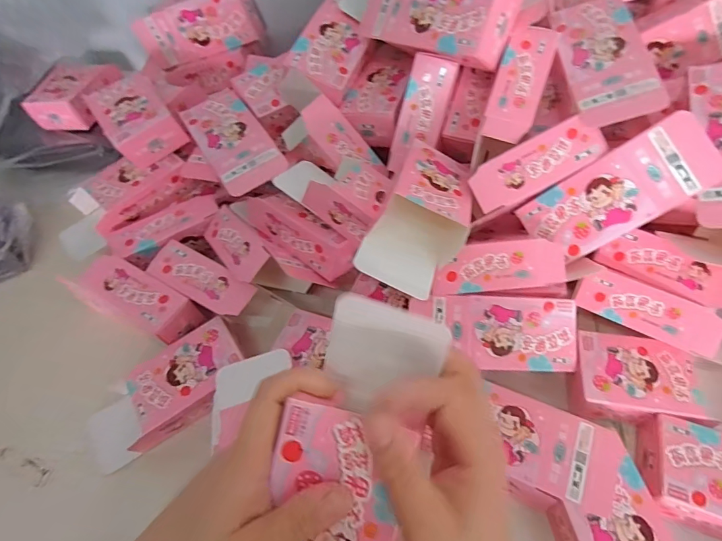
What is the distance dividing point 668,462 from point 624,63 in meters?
0.353

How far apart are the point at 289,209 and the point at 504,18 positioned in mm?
279

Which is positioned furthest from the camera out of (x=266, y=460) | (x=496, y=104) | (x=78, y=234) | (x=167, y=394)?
(x=78, y=234)

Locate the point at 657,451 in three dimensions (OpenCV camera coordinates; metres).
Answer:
(0.256, 0.156, 0.349)

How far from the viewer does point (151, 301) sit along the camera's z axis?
459 millimetres

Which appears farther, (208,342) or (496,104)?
(208,342)

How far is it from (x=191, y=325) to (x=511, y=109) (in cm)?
39.5

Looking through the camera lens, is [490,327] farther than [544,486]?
Yes

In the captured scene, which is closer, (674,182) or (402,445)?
(402,445)

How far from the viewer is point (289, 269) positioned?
431 millimetres

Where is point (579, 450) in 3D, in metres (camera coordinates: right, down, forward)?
(0.188, 0.153, 0.353)

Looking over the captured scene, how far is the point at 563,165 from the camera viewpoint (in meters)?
0.368

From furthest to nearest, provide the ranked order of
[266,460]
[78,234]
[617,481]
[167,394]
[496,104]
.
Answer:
[78,234] > [167,394] > [496,104] > [617,481] > [266,460]

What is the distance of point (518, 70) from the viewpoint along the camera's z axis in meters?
0.388

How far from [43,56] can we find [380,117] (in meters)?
0.495

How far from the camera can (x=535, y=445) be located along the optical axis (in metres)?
0.360

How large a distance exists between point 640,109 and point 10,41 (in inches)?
29.01

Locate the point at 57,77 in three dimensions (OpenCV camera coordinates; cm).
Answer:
(-43.7, -28.2, 63.3)

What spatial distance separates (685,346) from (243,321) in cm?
45.8

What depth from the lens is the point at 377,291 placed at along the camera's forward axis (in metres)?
0.456

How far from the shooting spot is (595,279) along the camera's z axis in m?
0.409

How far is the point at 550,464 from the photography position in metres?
0.352

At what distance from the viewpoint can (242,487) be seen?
219mm
